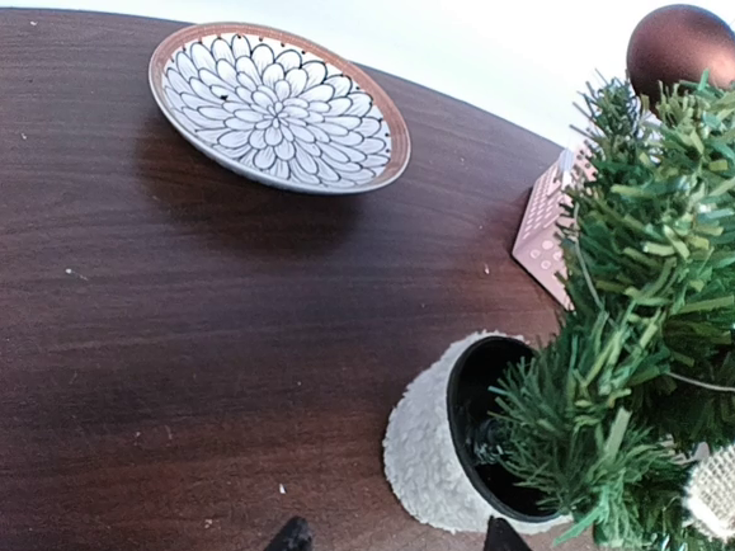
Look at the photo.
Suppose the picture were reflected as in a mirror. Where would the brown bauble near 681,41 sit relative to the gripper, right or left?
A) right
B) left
B
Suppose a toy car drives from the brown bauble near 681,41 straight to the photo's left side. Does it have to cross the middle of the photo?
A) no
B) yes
B
